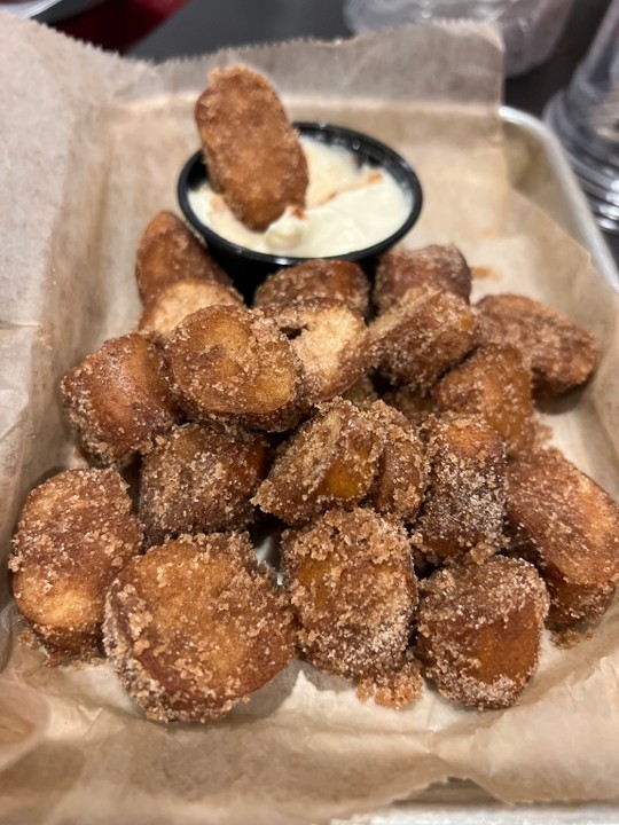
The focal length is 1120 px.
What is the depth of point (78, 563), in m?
0.254
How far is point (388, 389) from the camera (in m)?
0.296
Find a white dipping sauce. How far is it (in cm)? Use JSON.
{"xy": [324, 213], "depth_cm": 32.6}
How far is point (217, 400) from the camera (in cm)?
25.7
